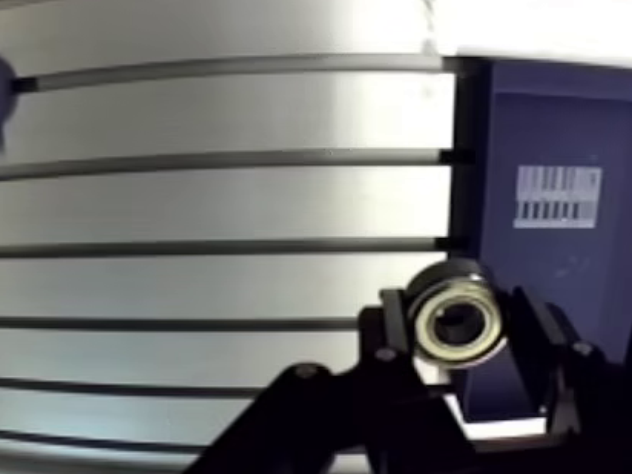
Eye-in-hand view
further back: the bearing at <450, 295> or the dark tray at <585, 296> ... The dark tray
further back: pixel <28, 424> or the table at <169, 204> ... Pixel <28, 424>
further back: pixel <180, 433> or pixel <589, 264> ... Pixel <180, 433>
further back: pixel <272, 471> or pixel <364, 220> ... Pixel <364, 220>
